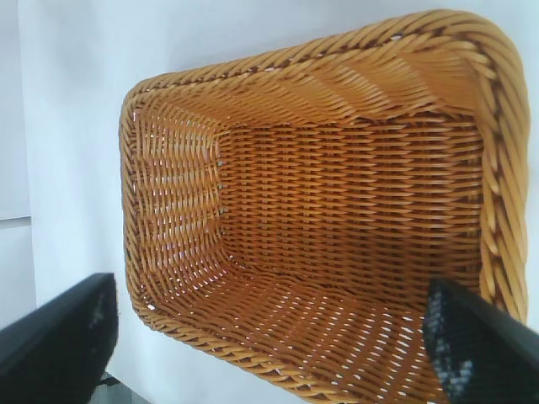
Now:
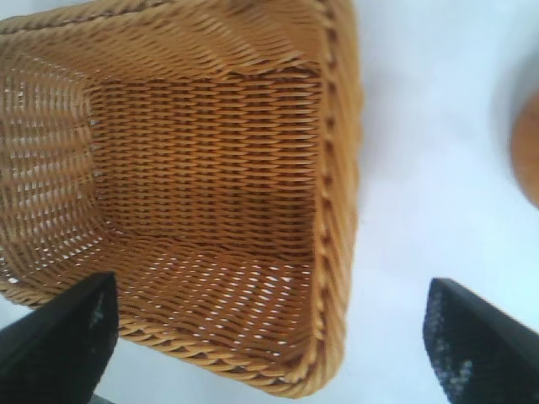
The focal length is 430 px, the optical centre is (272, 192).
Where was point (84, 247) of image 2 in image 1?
[211, 279]
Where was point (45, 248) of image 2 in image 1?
[178, 278]
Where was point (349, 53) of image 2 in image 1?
[520, 104]
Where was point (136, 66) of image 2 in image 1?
[266, 112]
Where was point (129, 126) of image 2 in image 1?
[254, 167]
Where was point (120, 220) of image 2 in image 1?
[244, 255]
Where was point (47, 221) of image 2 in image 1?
[179, 253]
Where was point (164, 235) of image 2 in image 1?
[286, 273]
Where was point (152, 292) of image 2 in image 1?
[283, 331]
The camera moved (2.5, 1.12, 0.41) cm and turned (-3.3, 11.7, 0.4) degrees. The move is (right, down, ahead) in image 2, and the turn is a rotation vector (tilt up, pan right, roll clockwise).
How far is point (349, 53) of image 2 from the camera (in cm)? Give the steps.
Same point in image 1: (520, 104)
Lens distortion: small
With the camera's turn undone = (520, 104) rotated by (3.3, -11.7, -0.4) degrees = (416, 85)
Shift in x = 416 - 349 = 67 px
Pixels from centre = 416 - 272 = 144 px
Depth = (focal length * move right - pixels from centre * move ahead) / shift = (430 * 2.5 - 144 * 0.41) / 67 = (1075 - 59.04) / 67 = 1015.96 / 67 = 15.2 cm
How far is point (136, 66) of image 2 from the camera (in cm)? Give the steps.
Same point in image 1: (266, 112)
Lens distortion: small
With the camera's turn undone = (266, 112) rotated by (3.3, -11.7, -0.4) degrees = (175, 84)
Shift in x = 175 - 136 = 39 px
Pixels from centre = 175 - 272 = -97 px
Depth = (focal length * move right - pixels from centre * move ahead) / shift = (430 * 2.5 - (-97) * 0.41) / 39 = (1075 - (-39.77)) / 39 = 1114.77 / 39 = 28.6 cm
